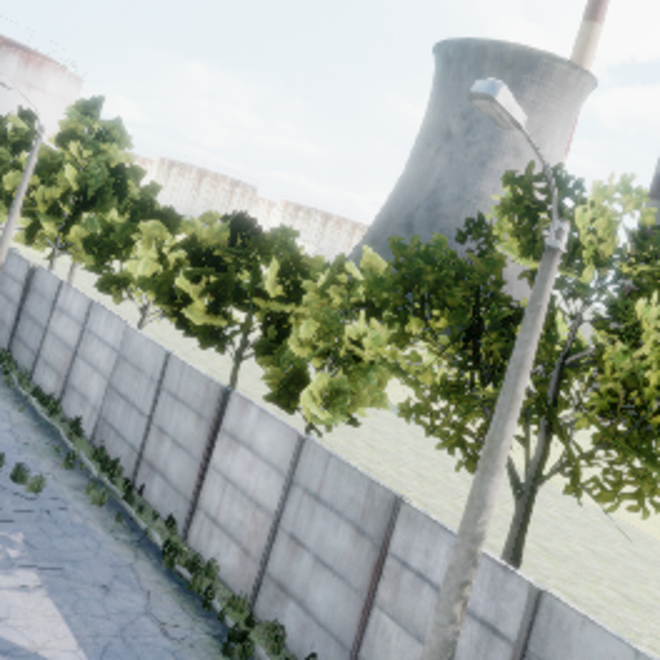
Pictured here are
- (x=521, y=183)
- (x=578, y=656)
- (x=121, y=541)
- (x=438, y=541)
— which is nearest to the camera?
(x=578, y=656)

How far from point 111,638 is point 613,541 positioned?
84.4 feet

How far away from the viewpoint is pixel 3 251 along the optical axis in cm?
3011

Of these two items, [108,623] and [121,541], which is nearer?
[108,623]

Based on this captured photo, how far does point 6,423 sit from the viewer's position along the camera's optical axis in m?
23.3

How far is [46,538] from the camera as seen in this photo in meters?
17.3

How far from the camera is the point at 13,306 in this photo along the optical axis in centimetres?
3083

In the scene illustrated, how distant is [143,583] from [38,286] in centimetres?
1586

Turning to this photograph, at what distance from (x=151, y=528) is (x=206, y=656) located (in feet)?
15.3

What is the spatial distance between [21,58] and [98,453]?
60.3m

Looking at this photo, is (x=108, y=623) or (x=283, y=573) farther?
(x=283, y=573)

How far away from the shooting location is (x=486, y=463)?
40.7ft

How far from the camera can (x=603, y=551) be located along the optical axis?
110ft

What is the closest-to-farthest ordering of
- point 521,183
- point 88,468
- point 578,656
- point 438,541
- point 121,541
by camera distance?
1. point 578,656
2. point 438,541
3. point 521,183
4. point 121,541
5. point 88,468

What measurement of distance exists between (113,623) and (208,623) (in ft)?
6.78

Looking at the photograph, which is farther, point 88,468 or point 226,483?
point 88,468

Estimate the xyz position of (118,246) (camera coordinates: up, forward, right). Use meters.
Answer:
(3.46, 31.88, -8.70)

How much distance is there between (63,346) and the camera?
27.0m

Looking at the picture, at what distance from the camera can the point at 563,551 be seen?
31.4 metres

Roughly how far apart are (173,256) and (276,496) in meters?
14.1

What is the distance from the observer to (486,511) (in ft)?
40.8

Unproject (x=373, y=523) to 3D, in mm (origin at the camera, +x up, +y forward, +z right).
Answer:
(-3358, 15729, 681)

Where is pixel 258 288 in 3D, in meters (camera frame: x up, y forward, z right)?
(1.58, 28.45, -2.62)
